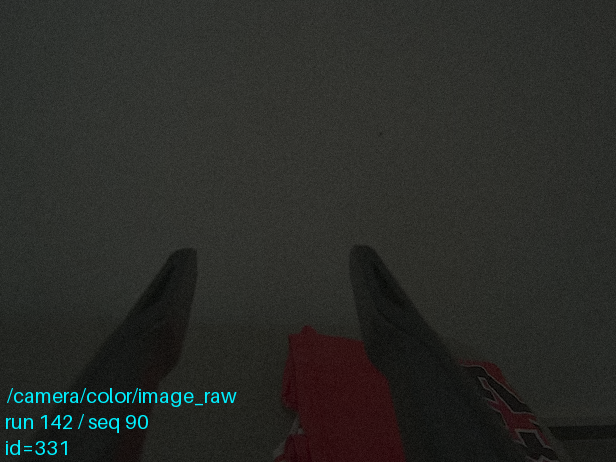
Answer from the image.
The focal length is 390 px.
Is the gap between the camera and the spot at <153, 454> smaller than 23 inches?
yes
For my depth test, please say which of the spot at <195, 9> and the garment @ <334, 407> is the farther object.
spot at <195, 9>
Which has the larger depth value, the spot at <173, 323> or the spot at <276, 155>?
spot at <276, 155>
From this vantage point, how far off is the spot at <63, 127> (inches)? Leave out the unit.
19.2
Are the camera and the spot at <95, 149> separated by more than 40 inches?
no
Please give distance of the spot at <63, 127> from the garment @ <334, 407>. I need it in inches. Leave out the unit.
18.8
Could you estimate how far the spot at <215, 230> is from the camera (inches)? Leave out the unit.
21.2
